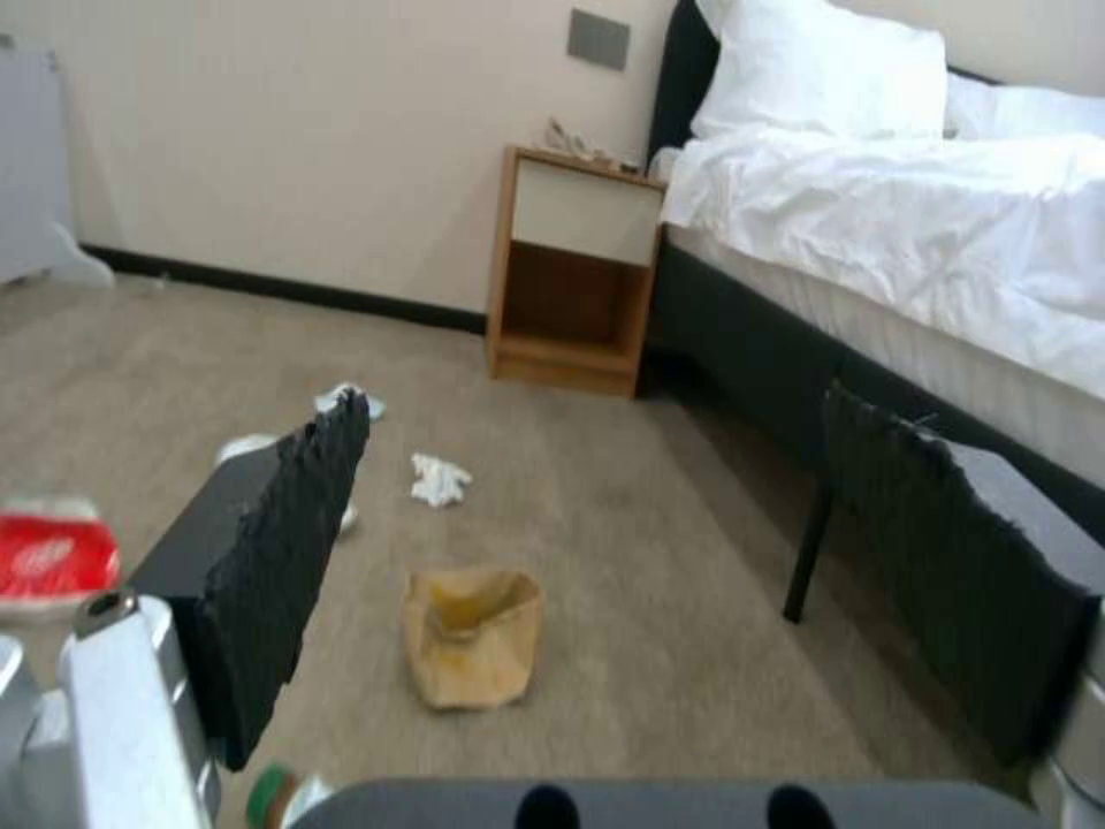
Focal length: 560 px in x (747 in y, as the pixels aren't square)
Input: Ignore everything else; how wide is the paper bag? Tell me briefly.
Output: Probably around 15.8 cm.
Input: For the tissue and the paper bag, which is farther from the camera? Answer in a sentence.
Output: The tissue is the farther one.
